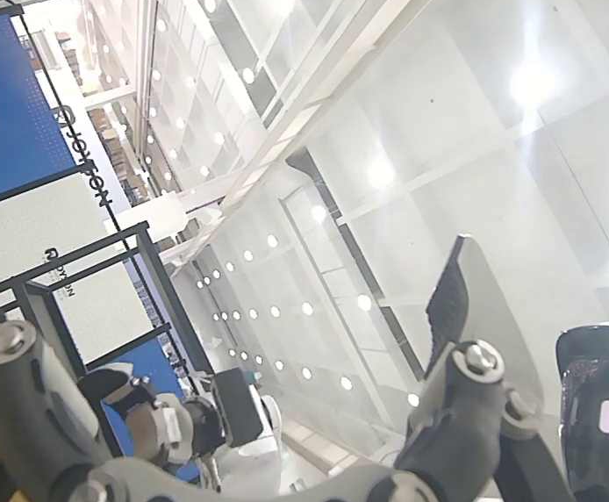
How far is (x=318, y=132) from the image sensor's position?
6.278m

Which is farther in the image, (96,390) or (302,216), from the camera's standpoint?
(302,216)

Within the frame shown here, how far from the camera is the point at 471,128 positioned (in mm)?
5013

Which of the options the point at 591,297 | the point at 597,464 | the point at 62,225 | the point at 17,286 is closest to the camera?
the point at 597,464

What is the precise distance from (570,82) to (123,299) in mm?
4788

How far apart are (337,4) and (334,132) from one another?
1.700m

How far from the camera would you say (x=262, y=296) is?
723.0cm

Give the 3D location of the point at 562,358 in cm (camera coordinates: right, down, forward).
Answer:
(35.4, 14.7, 62.3)

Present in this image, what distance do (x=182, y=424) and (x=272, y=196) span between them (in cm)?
652.8

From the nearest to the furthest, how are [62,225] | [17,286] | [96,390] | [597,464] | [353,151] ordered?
[96,390] → [597,464] → [17,286] → [62,225] → [353,151]

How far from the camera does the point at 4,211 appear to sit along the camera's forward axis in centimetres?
268.5

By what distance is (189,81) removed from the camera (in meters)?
6.199

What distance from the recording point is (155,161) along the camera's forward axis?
6491mm

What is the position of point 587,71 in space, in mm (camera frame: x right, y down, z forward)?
(2843, -1799, 4349)

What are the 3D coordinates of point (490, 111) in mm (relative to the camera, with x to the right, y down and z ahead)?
(2093, -1573, 4892)

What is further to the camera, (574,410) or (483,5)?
(483,5)

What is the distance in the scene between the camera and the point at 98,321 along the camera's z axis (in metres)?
2.921

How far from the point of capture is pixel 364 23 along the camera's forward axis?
4.993 metres

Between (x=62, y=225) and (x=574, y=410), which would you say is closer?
(x=574, y=410)

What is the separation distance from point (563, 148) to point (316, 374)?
4.672 m

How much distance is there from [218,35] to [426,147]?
10.703 feet

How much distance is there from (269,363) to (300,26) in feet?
17.679

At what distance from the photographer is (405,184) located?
5.560m
